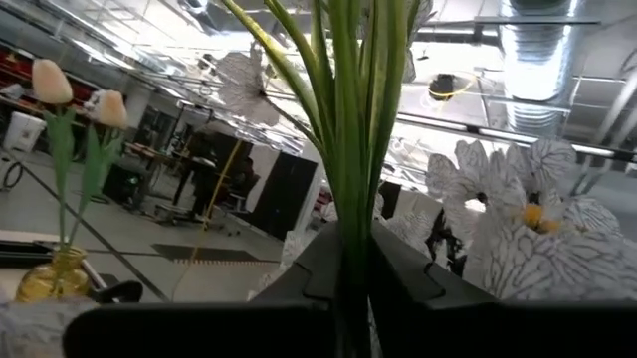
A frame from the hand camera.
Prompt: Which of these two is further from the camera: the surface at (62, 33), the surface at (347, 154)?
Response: The surface at (62, 33) is deeper.

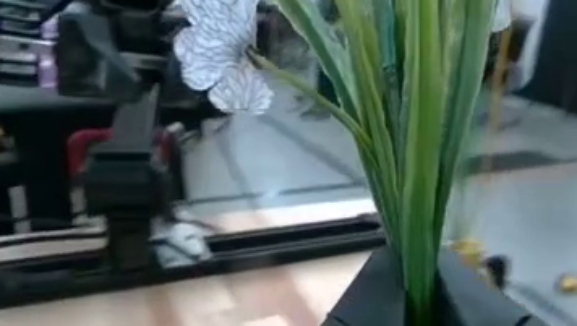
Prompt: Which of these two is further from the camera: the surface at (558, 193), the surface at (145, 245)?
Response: The surface at (558, 193) is deeper.

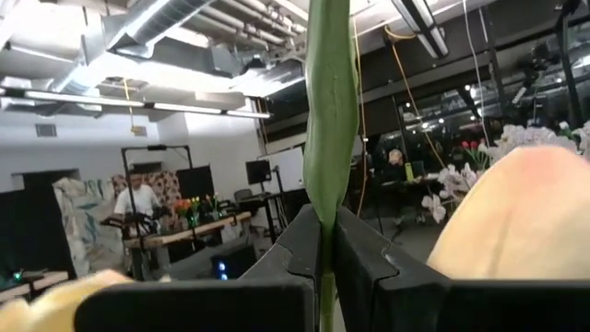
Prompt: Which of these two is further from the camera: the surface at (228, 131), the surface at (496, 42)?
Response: The surface at (228, 131) is deeper.

